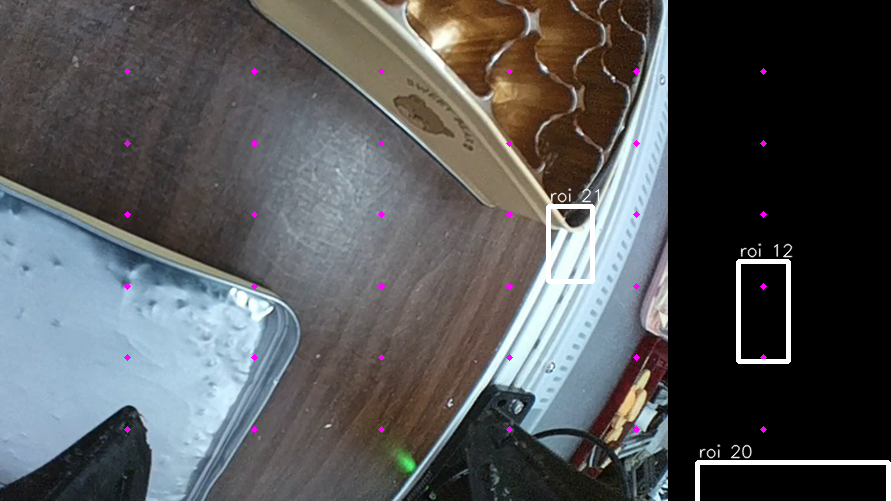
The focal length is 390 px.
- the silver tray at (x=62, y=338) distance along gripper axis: 5 centimeters
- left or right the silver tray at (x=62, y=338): left
